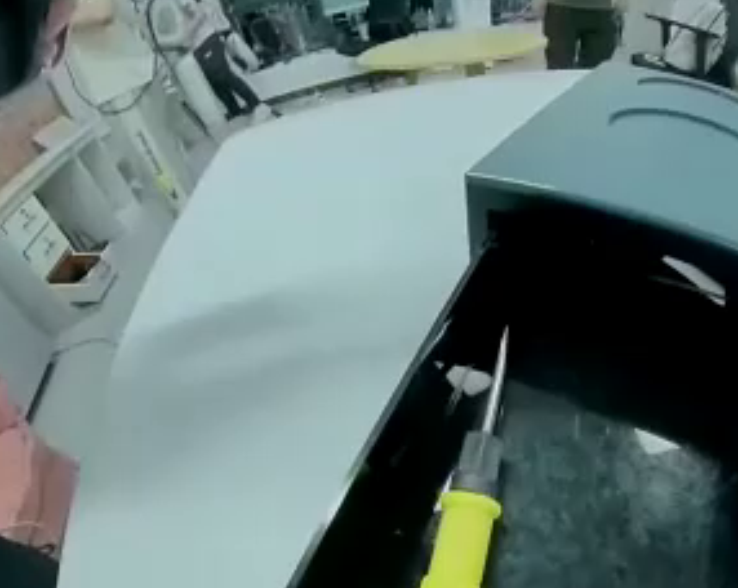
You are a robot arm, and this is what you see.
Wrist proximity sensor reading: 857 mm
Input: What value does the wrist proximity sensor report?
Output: 857 mm
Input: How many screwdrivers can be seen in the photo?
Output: One
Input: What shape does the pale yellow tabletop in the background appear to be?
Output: Oval
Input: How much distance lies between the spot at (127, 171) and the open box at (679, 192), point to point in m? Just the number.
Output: 3.745
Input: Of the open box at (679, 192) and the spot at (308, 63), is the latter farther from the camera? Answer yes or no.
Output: Yes
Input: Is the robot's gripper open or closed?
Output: Can't tell, no gripper is clearly visible
